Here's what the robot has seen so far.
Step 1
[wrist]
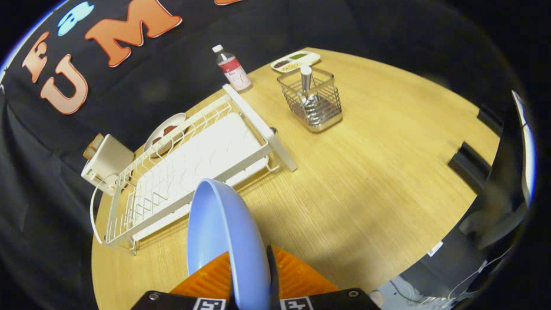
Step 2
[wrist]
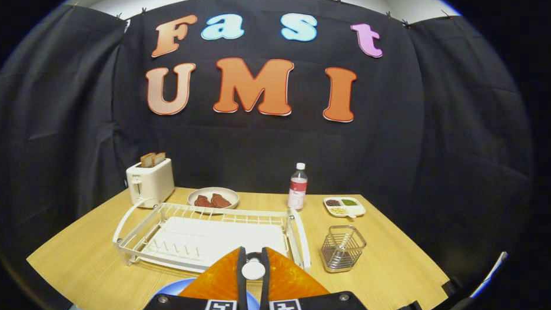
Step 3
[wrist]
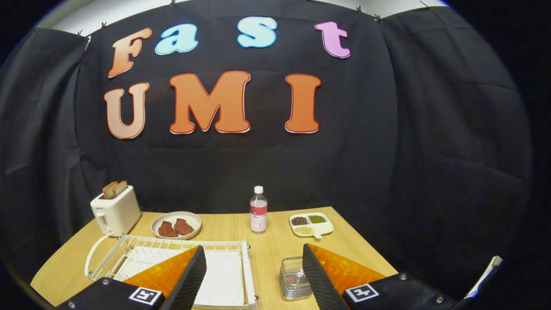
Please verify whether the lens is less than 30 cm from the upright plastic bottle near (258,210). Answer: no
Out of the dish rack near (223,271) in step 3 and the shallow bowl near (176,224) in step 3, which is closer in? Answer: the dish rack
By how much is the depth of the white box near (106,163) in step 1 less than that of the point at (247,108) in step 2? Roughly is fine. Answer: 41 cm
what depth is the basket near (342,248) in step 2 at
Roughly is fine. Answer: about 33 cm
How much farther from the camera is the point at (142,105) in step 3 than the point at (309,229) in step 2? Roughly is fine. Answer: 15 cm
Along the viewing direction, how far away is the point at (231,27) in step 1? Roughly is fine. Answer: about 58 cm
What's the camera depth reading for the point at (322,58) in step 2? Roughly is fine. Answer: about 80 cm
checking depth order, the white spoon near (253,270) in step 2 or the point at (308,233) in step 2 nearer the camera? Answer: the white spoon near (253,270) in step 2
